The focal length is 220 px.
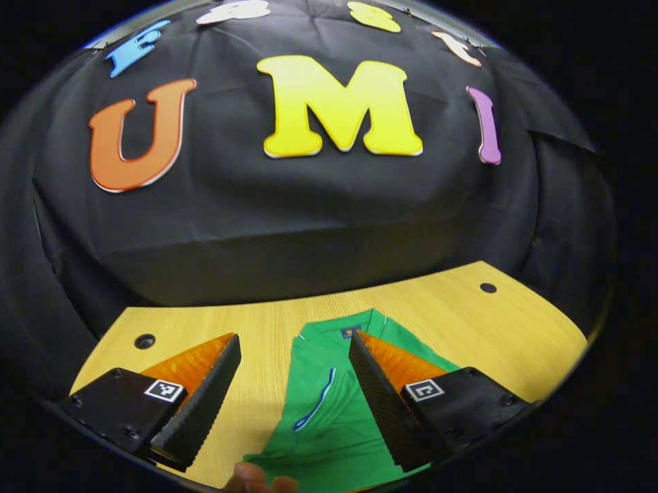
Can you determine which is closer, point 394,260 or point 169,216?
point 169,216

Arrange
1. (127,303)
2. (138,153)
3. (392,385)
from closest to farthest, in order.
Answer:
(392,385), (138,153), (127,303)

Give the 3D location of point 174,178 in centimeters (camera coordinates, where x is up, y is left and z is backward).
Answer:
(15.1, 28.4, -31.9)

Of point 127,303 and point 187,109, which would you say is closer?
point 187,109

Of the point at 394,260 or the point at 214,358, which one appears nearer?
the point at 214,358

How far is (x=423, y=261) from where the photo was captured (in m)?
0.483

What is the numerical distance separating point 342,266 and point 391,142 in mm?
308

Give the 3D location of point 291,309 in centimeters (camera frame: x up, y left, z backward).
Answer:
(-14.4, 7.2, -41.6)

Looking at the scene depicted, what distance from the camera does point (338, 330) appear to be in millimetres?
344

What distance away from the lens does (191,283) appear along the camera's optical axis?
1.320 feet

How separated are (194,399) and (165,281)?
0.451 meters

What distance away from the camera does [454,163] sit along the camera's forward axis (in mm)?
409

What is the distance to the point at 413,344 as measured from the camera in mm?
289

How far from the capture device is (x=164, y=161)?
30.2 centimetres

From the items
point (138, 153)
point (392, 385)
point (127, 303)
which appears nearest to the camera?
point (392, 385)

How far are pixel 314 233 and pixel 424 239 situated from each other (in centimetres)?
24.4

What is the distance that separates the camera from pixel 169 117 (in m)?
0.271

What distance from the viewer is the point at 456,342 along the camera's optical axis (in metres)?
0.288

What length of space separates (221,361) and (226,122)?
0.419 meters

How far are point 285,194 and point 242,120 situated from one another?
18.6 centimetres

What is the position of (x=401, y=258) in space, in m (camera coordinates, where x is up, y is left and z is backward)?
(-0.029, -0.161, -0.467)

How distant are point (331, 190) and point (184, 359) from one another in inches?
14.71

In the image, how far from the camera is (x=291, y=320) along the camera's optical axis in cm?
38.4
